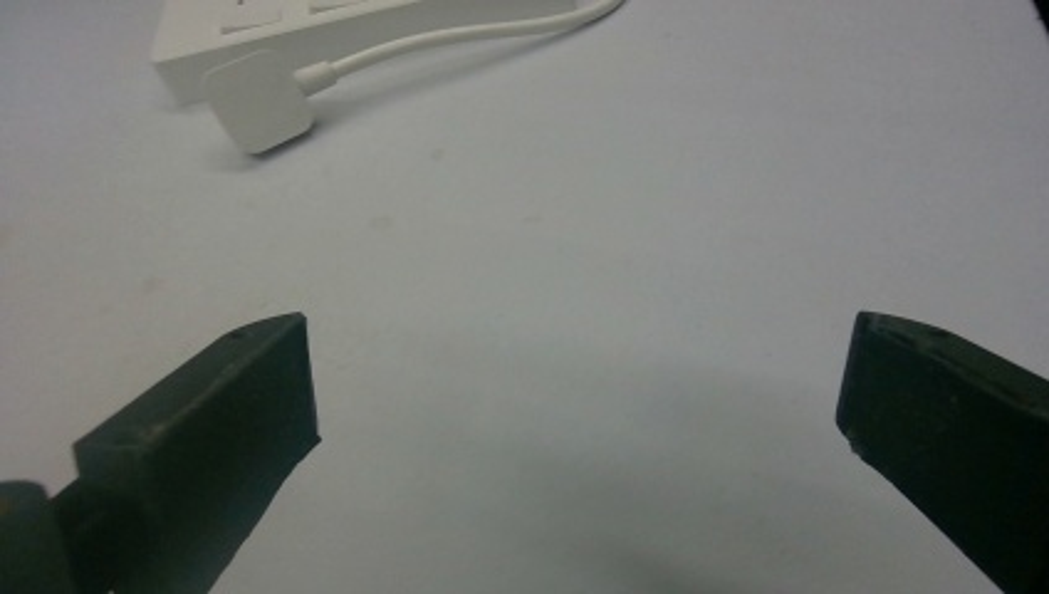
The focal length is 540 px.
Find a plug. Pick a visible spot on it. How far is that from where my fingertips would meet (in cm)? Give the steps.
Where the fingertips would meet: at (565, 337), depth ≈ 11.2 cm
Plug: at (256, 90), depth ≈ 22.6 cm
Forward = object depth − fingertip depth = 22.6 − 11.2 = 11.4 cm
Right of the fingertips ≈ -12.2 cm
Down from the fingertips ≈ -9.6 cm
Straight-line distance = √(forward² + right² + down²) = √(11.4² + (-12.2)² + (-9.6)²) = 19.3 cm
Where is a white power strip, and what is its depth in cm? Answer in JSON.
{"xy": [214, 30], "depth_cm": 26.7}
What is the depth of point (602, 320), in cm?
17.3
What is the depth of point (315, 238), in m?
0.207
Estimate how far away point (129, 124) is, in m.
0.268
